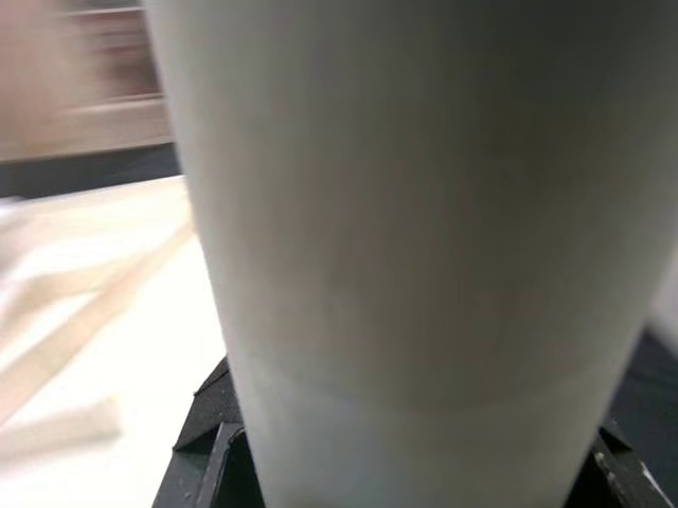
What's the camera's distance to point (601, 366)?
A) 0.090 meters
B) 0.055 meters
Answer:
B) 0.055 meters
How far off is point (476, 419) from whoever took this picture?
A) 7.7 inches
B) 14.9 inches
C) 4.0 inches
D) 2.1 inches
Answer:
D) 2.1 inches
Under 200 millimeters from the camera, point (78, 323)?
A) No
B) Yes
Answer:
A) No
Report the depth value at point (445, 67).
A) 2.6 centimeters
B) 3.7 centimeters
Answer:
B) 3.7 centimeters
